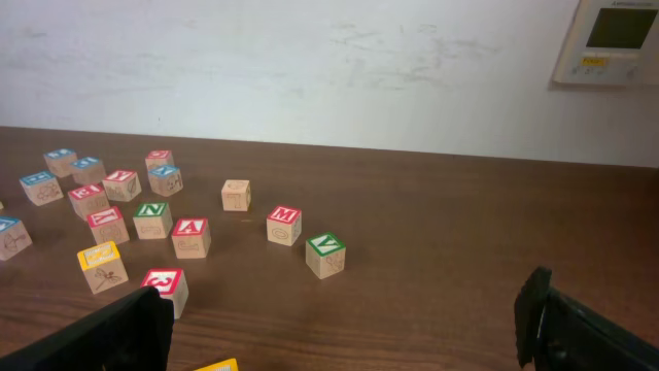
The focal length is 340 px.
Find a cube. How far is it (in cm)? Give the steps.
Location: (101, 264)
Edges: (95, 247), (110, 287)
Span in pixels = √((110 − 95)² + (287 − 247)²) = 43 px
Real span ≈ 4.1 cm
Distance = focal length × real span ÷ span in pixels = 340 × 4.1 ÷ 43 = 32.4 cm
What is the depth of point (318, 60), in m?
0.565
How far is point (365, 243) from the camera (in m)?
0.388
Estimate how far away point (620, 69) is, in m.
0.542
